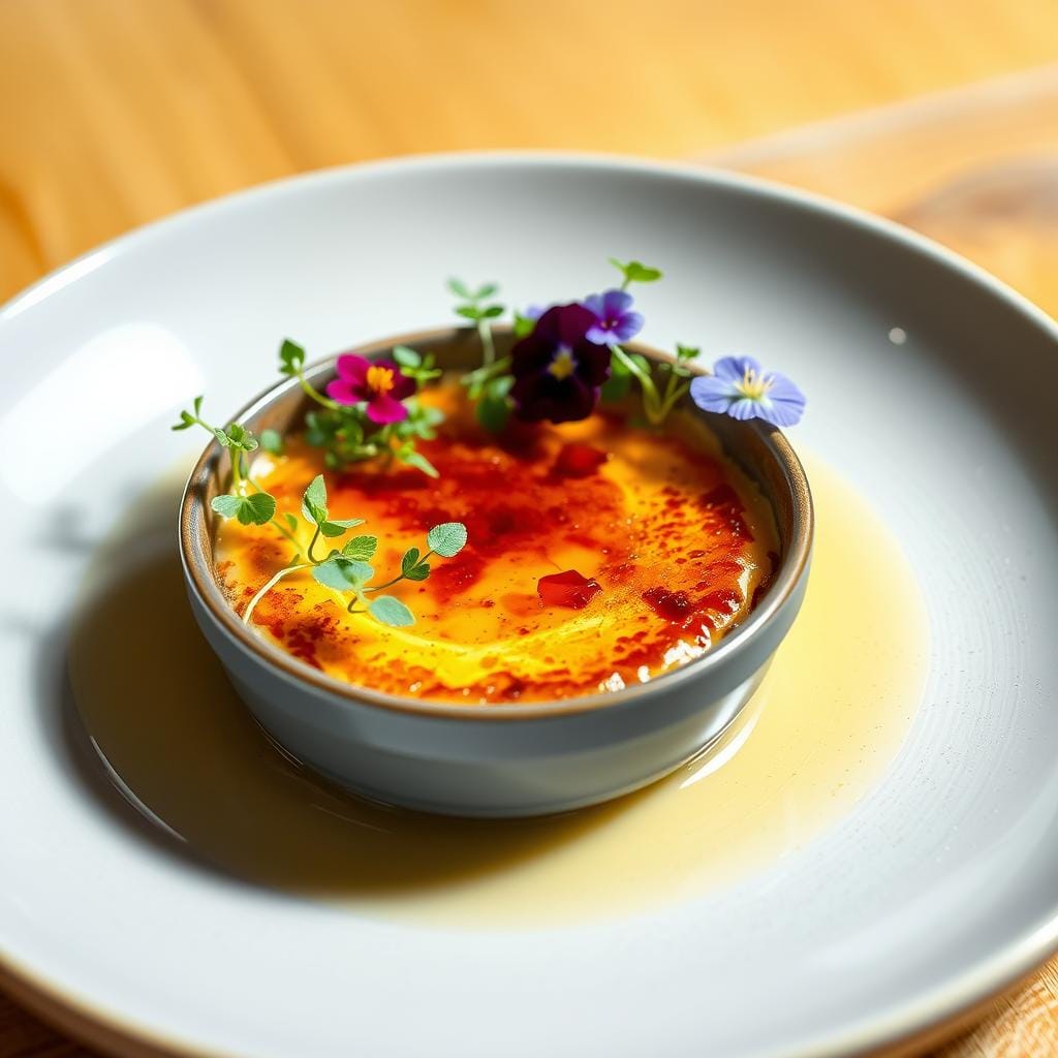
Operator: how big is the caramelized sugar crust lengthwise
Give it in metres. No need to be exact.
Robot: 0.10 m.
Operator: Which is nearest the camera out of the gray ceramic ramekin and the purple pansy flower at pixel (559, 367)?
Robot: The gray ceramic ramekin.
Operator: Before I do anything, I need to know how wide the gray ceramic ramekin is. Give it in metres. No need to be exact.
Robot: 0.09 m.
